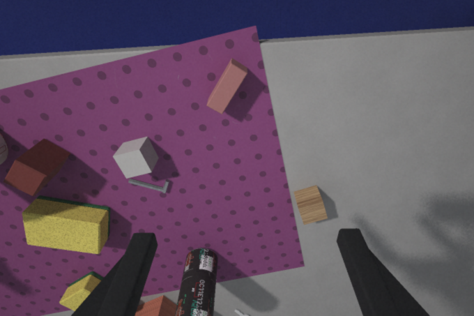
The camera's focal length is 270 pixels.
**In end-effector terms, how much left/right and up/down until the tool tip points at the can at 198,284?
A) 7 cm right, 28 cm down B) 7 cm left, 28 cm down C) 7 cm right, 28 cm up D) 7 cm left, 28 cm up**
B

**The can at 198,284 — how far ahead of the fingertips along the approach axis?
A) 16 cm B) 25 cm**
A

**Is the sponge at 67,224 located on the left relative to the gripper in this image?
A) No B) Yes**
B

